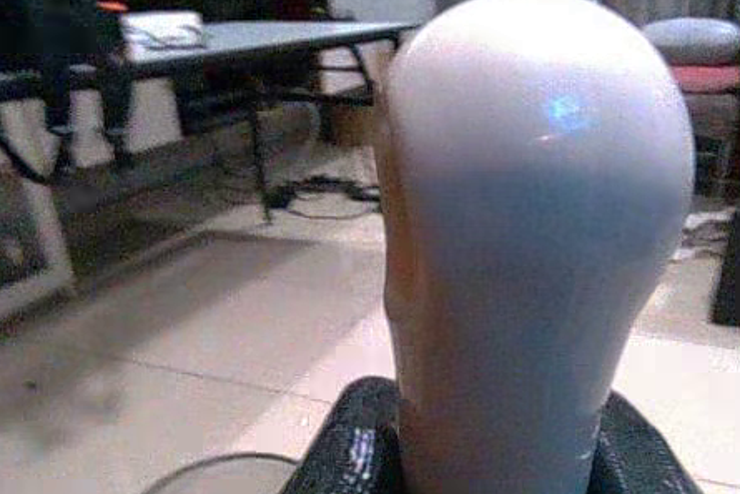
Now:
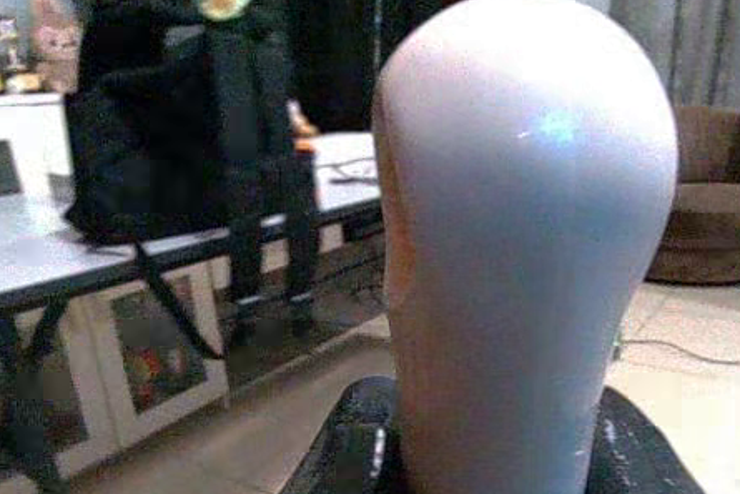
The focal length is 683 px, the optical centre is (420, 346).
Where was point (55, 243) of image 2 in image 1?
out of view
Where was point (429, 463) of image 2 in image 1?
on the gripper
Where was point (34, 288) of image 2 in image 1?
out of view
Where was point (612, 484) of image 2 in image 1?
on the gripper
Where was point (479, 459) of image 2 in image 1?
on the gripper
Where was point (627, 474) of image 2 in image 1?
on the gripper
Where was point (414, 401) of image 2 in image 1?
on the gripper
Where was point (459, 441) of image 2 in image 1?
on the gripper
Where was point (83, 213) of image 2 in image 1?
out of view
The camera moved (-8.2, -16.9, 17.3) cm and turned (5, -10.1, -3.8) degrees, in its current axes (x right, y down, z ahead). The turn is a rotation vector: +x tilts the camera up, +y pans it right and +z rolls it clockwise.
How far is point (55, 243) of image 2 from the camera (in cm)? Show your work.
In image 1: out of view, so can't triangulate
Estimated depth ≈ 84.1 cm
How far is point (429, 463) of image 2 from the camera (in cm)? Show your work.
In image 1: it moves with the camera, so can't triangulate
Estimated depth ≈ 6.5 cm
